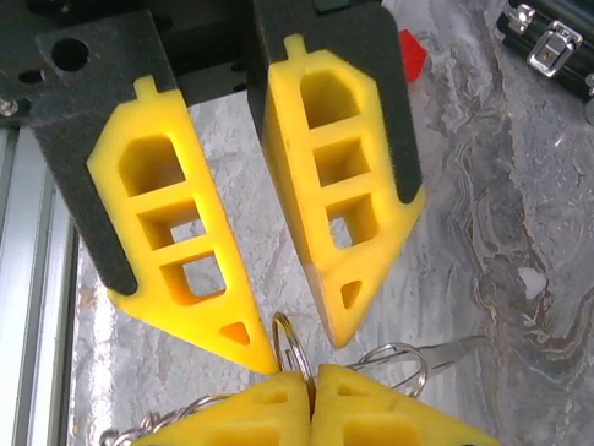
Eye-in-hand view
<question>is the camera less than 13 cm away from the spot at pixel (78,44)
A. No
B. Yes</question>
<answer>B</answer>
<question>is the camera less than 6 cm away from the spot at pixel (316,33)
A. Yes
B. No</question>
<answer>B</answer>
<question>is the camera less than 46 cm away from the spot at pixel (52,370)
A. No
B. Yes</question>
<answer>B</answer>
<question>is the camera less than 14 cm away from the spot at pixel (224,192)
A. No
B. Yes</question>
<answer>A</answer>
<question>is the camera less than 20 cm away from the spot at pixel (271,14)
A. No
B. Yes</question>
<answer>B</answer>
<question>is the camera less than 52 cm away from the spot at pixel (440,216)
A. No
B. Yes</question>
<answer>B</answer>
